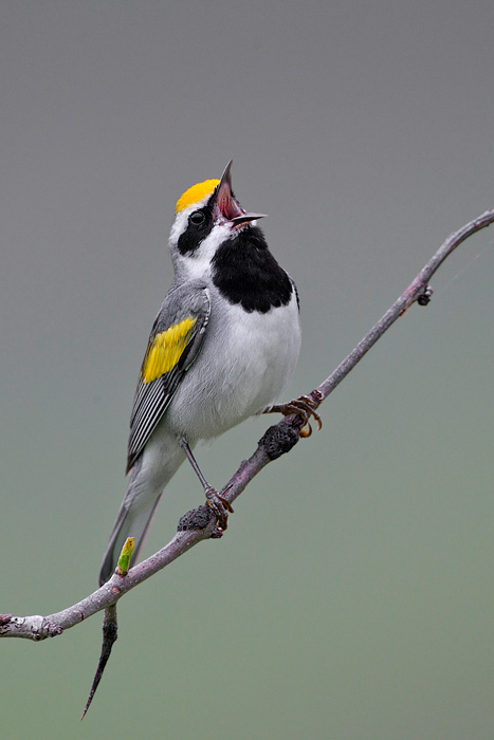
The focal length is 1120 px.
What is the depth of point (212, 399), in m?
0.302
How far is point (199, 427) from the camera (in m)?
0.309
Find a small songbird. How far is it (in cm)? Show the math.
Position in the image: (207, 352)
Endpoints: (106, 580), (230, 162)
Apparent size = √((230 − 106)² + (580 − 162)²) = 436 px
True size ≈ 11.8 cm
Distance from the camera = focal length × true size / apparent size = 1120 × 11.8 / 436 = 30.3 cm
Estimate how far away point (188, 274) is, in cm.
31.1
